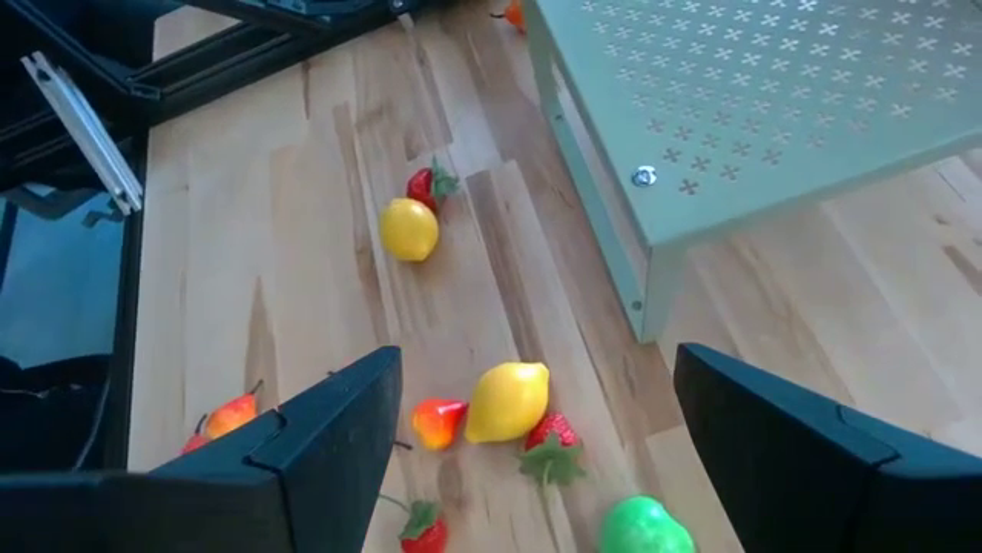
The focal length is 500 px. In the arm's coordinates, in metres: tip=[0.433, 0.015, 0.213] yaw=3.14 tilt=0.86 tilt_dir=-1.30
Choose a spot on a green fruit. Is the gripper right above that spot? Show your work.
Green fruit: at (642, 527)
Spot straight below the gripper: (626, 462)
Error right in the image: about 0.006 m
Error up in the image: about -0.034 m
Image right, in the arm's axes = (cos(yaw), sin(yaw)) = (cos(3.14), sin(3.14)) = (-1.000, 0.002)
Image up, in the arm's axes = (-sin(yaw), cos(yaw)) = (-0.002, -1.000)
Move = error right * image right + error up * image up = 0.006 * (-1.000, 0.002) + (-0.034) * (-0.002, -1.000) = (-0.006, 0.034) m
New position = tip + move = (0.433, 0.015) + (-0.006, 0.034) = (0.427, 0.049) m
Distance to move = sqrt((-0.006)^2 + 0.034^2) = 0.035 m
Lined up (within 0.02 m)? 0.035 >= 0.02, so no
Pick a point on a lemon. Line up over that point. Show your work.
Lemon: at (510, 401)
Spot straight below the gripper: (626, 462)
Error right in the image: about -0.060 m
Error up in the image: about 0.032 m
Image right, in the arm's axes = (cos(yaw), sin(yaw)) = (cos(3.14), sin(3.14)) = (-1.000, 0.002)
Image up, in the arm's axes = (-sin(yaw), cos(yaw)) = (-0.002, -1.000)
Move = error right * image right + error up * image up = -0.060 * (-1.000, 0.002) + 0.032 * (-0.002, -1.000) = (0.060, -0.032) m
New position = tip + move = (0.433, 0.015) + (0.060, -0.032) = (0.493, -0.017) m
Distance to move = sqrt(0.060^2 + (-0.032)^2) = 0.068 m
Lined up to begin with (within 0.02 m)? 0.068 >= 0.02, so no
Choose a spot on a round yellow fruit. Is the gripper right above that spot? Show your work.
Round yellow fruit: at (408, 231)
Spot straight below the gripper: (626, 462)
Error right in the image: about -0.133 m
Error up in the image: about 0.157 m
Image right, in the arm's axes = (cos(yaw), sin(yaw)) = (cos(3.14), sin(3.14)) = (-1.000, 0.002)
Image up, in the arm's axes = (-sin(yaw), cos(yaw)) = (-0.002, -1.000)
Move = error right * image right + error up * image up = -0.133 * (-1.000, 0.002) + 0.157 * (-0.002, -1.000) = (0.133, -0.157) m
New position = tip + move = (0.433, 0.015) + (0.133, -0.157) = (0.566, -0.142) m
Distance to move = sqrt(0.133^2 + (-0.157)^2) = 0.206 m
Lined up (within 0.02 m)? 0.206 >= 0.02, so no
